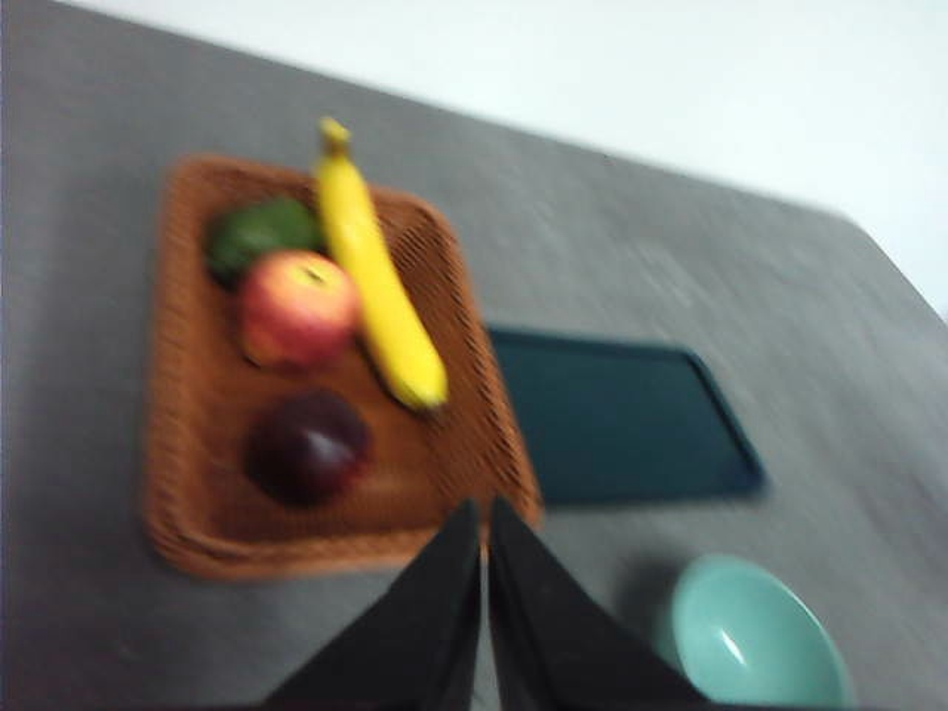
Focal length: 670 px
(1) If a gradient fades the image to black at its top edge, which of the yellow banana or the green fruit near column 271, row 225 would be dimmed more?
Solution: the green fruit
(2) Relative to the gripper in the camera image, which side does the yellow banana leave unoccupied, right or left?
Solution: right
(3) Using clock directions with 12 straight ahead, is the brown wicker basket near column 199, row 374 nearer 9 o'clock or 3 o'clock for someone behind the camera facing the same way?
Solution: 9 o'clock
